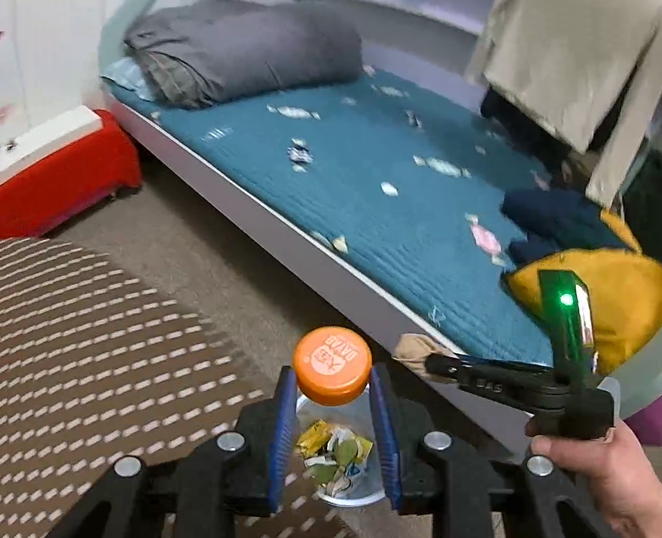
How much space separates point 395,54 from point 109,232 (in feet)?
5.063

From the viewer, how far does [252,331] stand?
3.143ft

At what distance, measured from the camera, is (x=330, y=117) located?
1.043 m

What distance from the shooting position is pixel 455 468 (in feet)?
0.212

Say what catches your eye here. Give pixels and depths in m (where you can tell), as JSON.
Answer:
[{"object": "grey pillow", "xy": [245, 51], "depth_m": 0.949}, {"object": "orange bottle cap", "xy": [332, 366], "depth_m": 0.120}, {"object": "red box", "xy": [49, 174], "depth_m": 0.883}, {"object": "brown dotted tablecloth", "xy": [67, 340], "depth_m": 0.157}, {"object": "white trash bin", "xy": [356, 497]}, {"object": "teal quilt", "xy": [356, 168], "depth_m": 0.834}]

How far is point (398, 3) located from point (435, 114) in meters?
0.632

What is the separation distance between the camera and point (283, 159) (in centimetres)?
82.1

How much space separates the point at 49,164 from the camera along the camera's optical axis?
2.837 feet

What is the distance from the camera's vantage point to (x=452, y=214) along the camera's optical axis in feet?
2.510

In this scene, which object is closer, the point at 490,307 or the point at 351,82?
the point at 490,307

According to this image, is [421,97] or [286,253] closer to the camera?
[286,253]

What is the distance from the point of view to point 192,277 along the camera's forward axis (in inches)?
41.33

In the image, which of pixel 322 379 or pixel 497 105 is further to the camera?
pixel 497 105

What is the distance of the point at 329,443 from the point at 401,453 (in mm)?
735

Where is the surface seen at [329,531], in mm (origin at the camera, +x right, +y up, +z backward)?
(-1, -118, -121)

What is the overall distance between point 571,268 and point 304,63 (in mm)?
1112

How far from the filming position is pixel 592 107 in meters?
0.507

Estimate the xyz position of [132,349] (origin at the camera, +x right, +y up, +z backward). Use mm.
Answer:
(-111, -44, -164)
